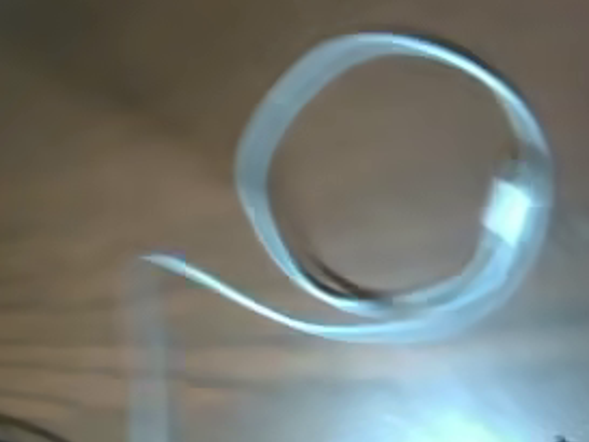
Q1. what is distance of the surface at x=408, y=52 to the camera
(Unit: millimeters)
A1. 248 millimeters.

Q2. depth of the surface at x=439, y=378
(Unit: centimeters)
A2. 26.4 centimeters.

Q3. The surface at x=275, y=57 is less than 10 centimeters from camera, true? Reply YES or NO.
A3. NO.

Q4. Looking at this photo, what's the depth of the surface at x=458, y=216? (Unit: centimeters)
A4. 25.3 centimeters.

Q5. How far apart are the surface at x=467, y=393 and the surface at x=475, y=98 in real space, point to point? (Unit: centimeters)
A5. 10.4 centimeters.

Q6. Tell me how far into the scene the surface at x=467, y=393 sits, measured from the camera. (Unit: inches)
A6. 10.3 inches.

